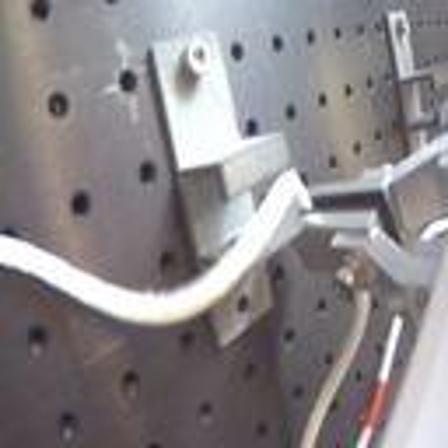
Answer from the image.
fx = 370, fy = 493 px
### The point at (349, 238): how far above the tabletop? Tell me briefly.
The point at (349, 238) is 50mm above the tabletop.

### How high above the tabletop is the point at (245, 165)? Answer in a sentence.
Relative to the tabletop, the height of the point at (245, 165) is 28mm.

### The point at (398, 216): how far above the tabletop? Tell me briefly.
The point at (398, 216) is 57mm above the tabletop.

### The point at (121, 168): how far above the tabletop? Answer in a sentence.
Relative to the tabletop, the height of the point at (121, 168) is 0mm.

